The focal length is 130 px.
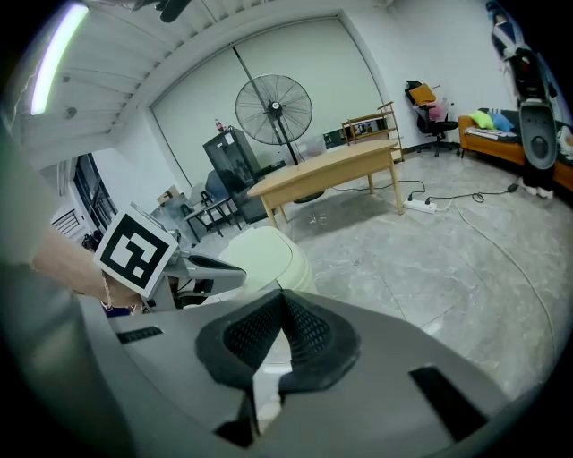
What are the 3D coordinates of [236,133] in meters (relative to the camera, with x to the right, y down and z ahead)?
(-0.488, -0.943, 1.186)

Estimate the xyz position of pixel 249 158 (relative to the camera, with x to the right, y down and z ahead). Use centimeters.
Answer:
(-37.0, -70.4, 131.2)

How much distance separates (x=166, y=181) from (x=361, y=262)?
9.512ft

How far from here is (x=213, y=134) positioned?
1.716 m

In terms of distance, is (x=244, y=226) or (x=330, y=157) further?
(x=244, y=226)

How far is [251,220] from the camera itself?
1616 mm

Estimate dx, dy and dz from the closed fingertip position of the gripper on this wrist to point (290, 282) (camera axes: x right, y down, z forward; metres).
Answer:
(0.017, 0.044, 0.116)

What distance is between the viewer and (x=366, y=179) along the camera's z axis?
4.512ft

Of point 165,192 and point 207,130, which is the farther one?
point 165,192

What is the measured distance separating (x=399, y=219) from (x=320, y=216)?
24.03 inches

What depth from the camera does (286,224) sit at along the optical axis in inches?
49.49

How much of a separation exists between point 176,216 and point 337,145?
2.629m

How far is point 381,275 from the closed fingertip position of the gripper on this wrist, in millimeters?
613

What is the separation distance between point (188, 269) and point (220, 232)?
1775 mm

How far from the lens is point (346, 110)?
1.500 meters

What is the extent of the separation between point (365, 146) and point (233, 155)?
118.3cm

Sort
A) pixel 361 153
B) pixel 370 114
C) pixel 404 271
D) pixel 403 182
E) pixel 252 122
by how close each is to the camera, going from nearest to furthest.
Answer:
pixel 404 271, pixel 361 153, pixel 403 182, pixel 252 122, pixel 370 114

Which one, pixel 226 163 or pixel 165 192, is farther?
pixel 165 192

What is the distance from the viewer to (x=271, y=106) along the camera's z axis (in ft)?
3.607

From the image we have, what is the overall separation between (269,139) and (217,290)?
151.8 centimetres

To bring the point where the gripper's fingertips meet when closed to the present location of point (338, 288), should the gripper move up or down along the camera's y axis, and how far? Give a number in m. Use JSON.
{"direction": "down", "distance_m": 0.229}

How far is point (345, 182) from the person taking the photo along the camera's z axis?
67.8 cm

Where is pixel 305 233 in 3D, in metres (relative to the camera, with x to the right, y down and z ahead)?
(0.161, 0.055, 1.024)

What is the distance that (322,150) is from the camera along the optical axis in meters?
1.544

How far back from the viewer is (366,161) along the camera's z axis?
0.597 metres

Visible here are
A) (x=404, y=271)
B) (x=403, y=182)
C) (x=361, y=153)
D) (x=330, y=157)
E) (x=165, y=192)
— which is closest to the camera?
(x=404, y=271)

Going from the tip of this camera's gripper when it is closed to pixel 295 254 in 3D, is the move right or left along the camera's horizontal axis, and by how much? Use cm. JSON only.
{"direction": "right", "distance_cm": 2.7}
